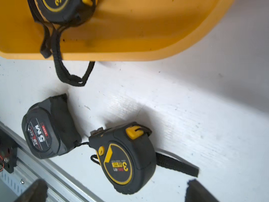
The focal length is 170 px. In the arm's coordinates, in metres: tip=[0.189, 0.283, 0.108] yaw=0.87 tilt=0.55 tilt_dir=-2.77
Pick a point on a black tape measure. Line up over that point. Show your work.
Black tape measure: pixel (47, 130)
Going straight down, the gripper lands at: (158, 125)
Offset right in the image: about -0.126 m
Offset up in the image: about -0.017 m
Image right, in the arm's axes = (cos(yaw), sin(yaw)) = (cos(0.87), sin(0.87)) = (0.645, 0.764)
Image up, in the arm's axes = (-sin(yaw), cos(yaw)) = (-0.764, 0.645)
Move = offset right * image right + offset up * image up = -0.126 * (0.645, 0.764) + (-0.017) * (-0.764, 0.645) = (-0.068, -0.107) m
Goal = tip + move = (0.189, 0.283) + (-0.068, -0.107) = (0.121, 0.176) m
Distance to move = sqrt((-0.068)^2 + (-0.107)^2) = 0.127 m
Lined up before the move (within 0.02 m)? 0.127 >= 0.02, so no
